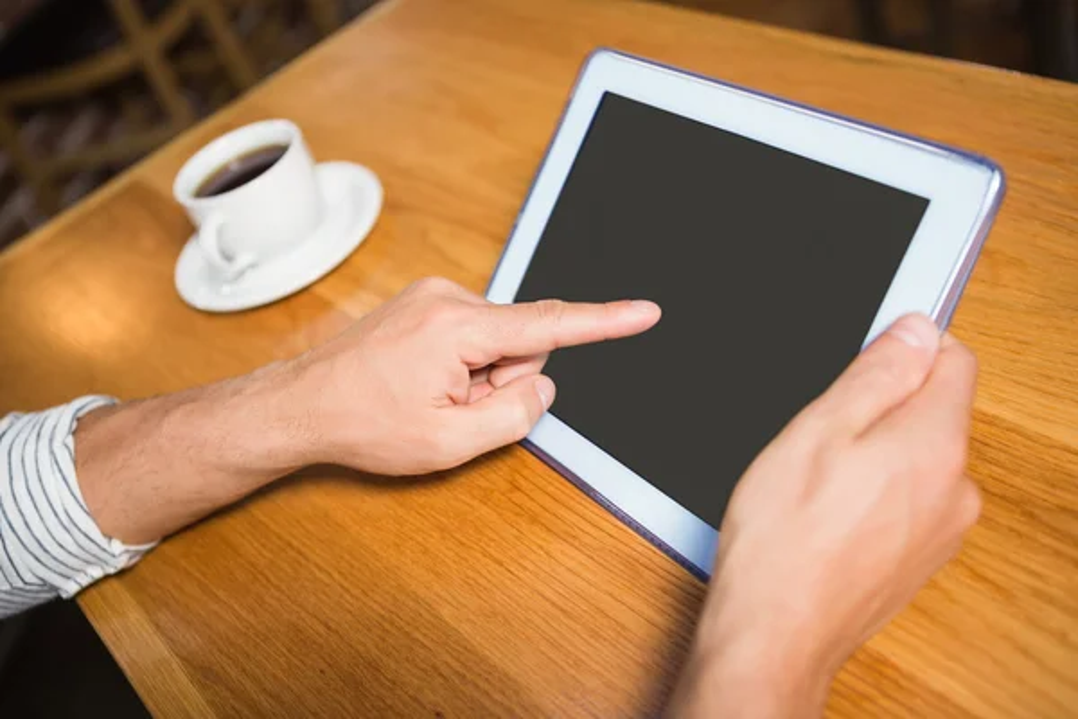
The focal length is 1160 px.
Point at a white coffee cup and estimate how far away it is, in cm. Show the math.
Position in the image: (252, 202)
Opposite edges: (211, 266), (295, 124)
Apparent size = sqrt((295 - 211)**2 + (266 - 124)**2) = 165 px
True size ~ 10.8 cm
Distance = focal length * true size / apparent size = 1160 * 10.8 / 165 = 75.9 cm
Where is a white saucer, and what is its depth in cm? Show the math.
Position in the image: (299, 261)
Opposite edges: (193, 306), (381, 191)
Apparent size = sqrt((381 - 193)**2 + (306 - 191)**2) = 220 px
True size ~ 14.9 cm
Distance = focal length * true size / apparent size = 1160 * 14.9 / 220 = 78.6 cm
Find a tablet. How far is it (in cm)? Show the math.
Position in the image: (724, 277)
Opposite edges: (545, 457), (868, 126)
Apparent size = sqrt((868 - 545)**2 + (457 - 126)**2) = 462 px
True size ~ 22.4 cm
Distance = focal length * true size / apparent size = 1160 * 22.4 / 462 = 56.2 cm
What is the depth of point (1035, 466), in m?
0.54
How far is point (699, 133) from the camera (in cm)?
58.7
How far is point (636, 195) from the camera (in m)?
0.61
